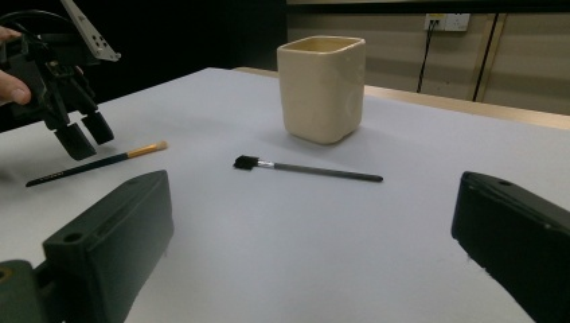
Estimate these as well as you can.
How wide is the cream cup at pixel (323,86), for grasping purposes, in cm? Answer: 9.9 centimeters
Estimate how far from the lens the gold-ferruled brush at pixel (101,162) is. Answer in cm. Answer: 36.0 centimeters
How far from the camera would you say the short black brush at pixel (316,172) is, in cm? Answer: 30.9 centimeters
